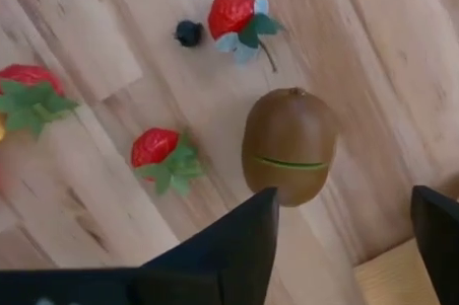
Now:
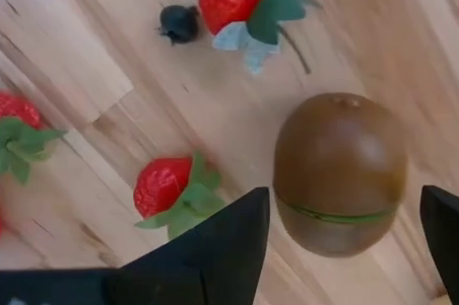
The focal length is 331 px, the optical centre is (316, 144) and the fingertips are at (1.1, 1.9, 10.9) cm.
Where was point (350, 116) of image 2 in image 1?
[300, 99]
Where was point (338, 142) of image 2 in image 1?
[292, 115]
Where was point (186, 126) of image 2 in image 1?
[177, 108]
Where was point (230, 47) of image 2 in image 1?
[224, 49]
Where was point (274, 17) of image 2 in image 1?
[257, 32]
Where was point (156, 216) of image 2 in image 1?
[149, 167]
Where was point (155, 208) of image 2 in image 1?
[150, 160]
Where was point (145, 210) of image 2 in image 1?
[140, 162]
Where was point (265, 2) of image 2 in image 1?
[252, 23]
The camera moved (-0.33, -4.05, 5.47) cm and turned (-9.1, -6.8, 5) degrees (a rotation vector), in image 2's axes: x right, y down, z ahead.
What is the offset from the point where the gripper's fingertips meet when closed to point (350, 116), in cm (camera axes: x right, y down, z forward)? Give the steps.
Same point in image 1: (300, 99)
Lens distortion: small
With the camera's turn undone = (300, 99) rotated by (9.1, 6.8, -5) degrees = (333, 44)
Disparity in y = 44 − 116 = -72 px
Pixels from centre = 44 − 144 = -100 px
Depth = (focal length × move down − pixels from centre × move ahead) / disparity = (331 × (-4.05) − (-100) × 5.47) / (-72) = (-1340.55 − (-547)) / (-72) = -793.55 / (-72) = 11.0 cm
Right of the camera = (x − centre x) × depth / focal length = (350 − 316) × 11.0 / 331 = 1.1 cm
Down from the camera = (y − centre y) × depth / focal length = (116 − 144) × 11.0 / 331 = -0.9 cm
From the fingertips = (right, down, depth) − fingertips = (1.1, -0.9, 11.0) − (1.1, 1.9, 10.9) = (0.0, -2.8, 0.1) cm
Would closing now pinch that exact spot? no
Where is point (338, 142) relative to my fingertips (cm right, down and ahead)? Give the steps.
Same point in image 1: (292, 115)
Lens distortion: small
With the camera's turn undone = (292, 115) rotated by (9.1, 6.8, -5) degrees = (326, 61)
Disparity in y = 61 − 142 = -81 px
Pixels from centre = 61 − 144 = -83 px
Depth = (focal length × move down − pixels from centre × move ahead) / disparity = (331 × (-4.05) − (-83) × 5.47) / (-81) = (-1340.55 − (-454.01)) / (-81) = -886.54 / (-81) = 10.9 cm
Right of the camera = (x − centre x) × depth / focal length = (338 − 316) × 10.9 / 331 = 0.7 cm
Down from the camera = (y − centre y) × depth / focal length = (142 − 144) × 10.9 / 331 = -0.1 cm
From the fingertips = (right, down, depth) − fingertips = (0.7, -0.1, 10.9) − (1.1, 1.9, 10.9) = (-0.4, -2.0, 0.0) cm
Would closing now pinch that exact spot? no
